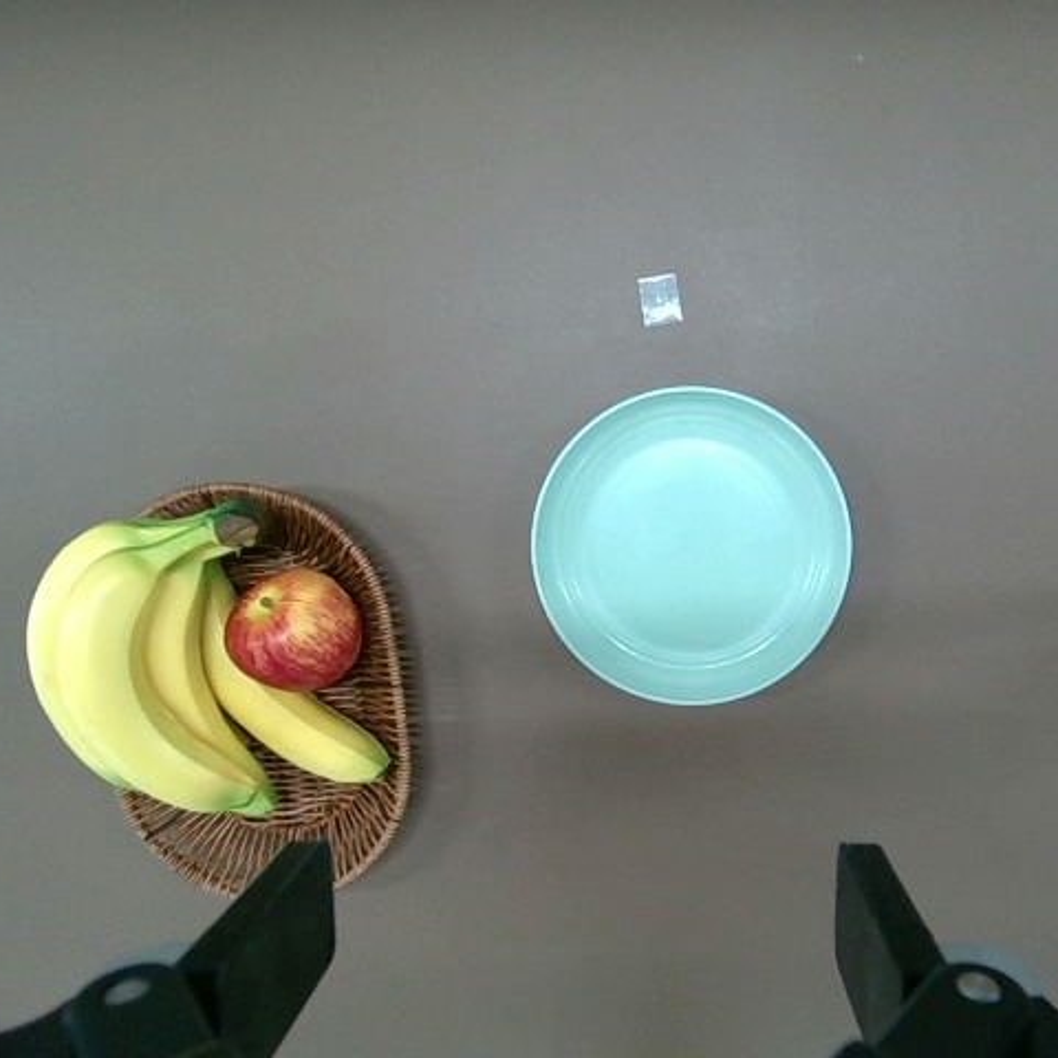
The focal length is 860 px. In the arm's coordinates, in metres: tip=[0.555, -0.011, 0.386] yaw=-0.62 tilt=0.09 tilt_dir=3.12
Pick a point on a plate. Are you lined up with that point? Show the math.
Plate: pixel (691, 523)
Spot straight below the gripper: (670, 551)
Error right in the image ~ 0.013 m
Error up in the image ~ 0.018 m
Image right, in the arm's axes = (cos(yaw), sin(yaw)) = (cos(-0.62), sin(-0.62)) = (0.814, -0.581)
Image up, in the arm's axes = (-sin(yaw), cos(yaw)) = (0.581, 0.814)
Move = error right * image right + error up * image up = 0.013 * (0.814, -0.581) + 0.018 * (0.581, 0.814) = (0.021, 0.007) m
Target = tip + move = (0.555, -0.011) + (0.021, 0.007) = (0.576, -0.004) m
Distance to move = sqrt(0.021**2 + 0.007**2) = 0.022 m
Lined up (within 0.02 m)? 0.022 >= 0.02, so no
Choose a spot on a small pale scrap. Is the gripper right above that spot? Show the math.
Small pale scrap: pixel (662, 307)
Spot straight below the gripper: (670, 551)
Error right in the image ~ -0.003 m
Error up in the image ~ 0.153 m
Image right, in the arm's axes = (cos(yaw), sin(yaw)) = (cos(-0.62), sin(-0.62)) = (0.814, -0.581)
Image up, in the arm's axes = (-sin(yaw), cos(yaw)) = (0.581, 0.814)
Move = error right * image right + error up * image up = -0.003 * (0.814, -0.581) + 0.153 * (0.581, 0.814) = (0.086, 0.126) m
Target = tip + move = (0.555, -0.011) + (0.086, 0.126) = (0.641, 0.115) m
Distance to move = sqrt(0.086**2 + 0.126**2) = 0.153 m
Lined up (within 0.02 m)? 0.153 >= 0.02, so no
